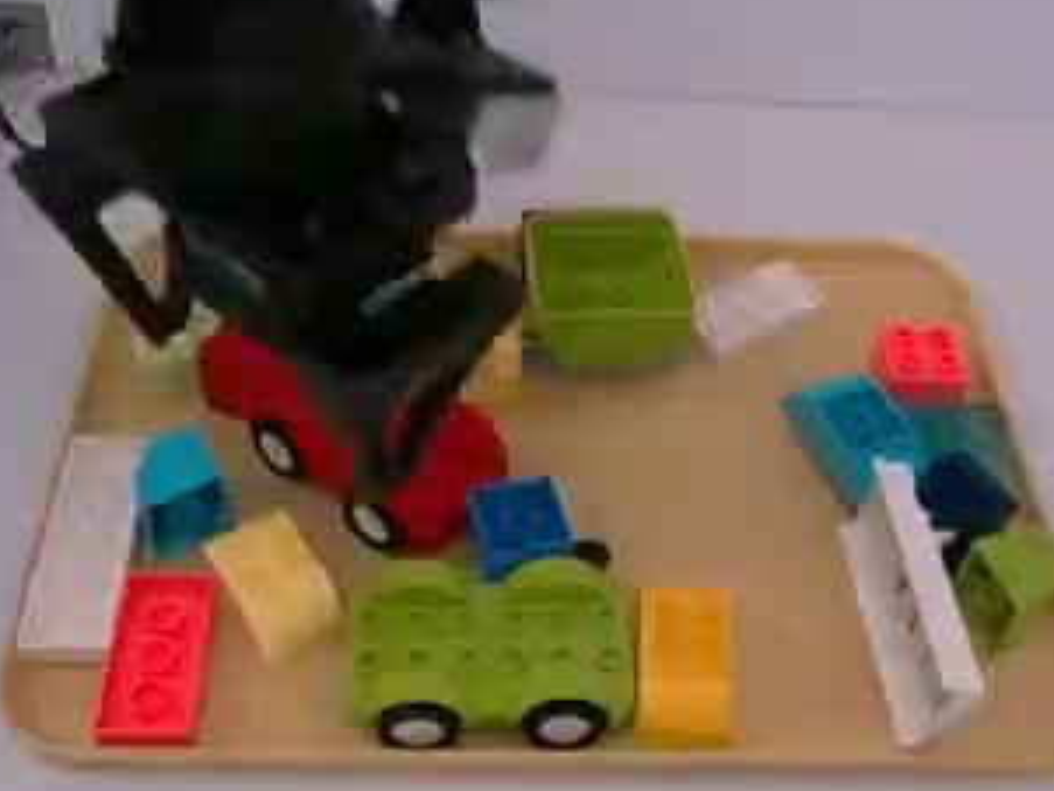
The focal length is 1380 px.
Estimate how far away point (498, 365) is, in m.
0.55
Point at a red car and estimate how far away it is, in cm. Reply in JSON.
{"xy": [253, 383], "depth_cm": 53.1}
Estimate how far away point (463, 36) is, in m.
0.39
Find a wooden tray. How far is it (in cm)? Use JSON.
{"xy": [681, 470], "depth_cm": 54.8}
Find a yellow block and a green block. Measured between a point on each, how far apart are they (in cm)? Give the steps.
Yellow block: pixel (681, 621), depth ≈ 47.4 cm
Green block: pixel (1017, 568), depth ≈ 48.5 cm
Gap across the image ≈ 12.1 cm
Depth gap = 48.5 − 47.4 = 1.1 cm
Straight-line distance = √(gap across the image² + depth gap²) = √(12.1² + 1.1²) = 12.1 cm
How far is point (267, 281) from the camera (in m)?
0.32
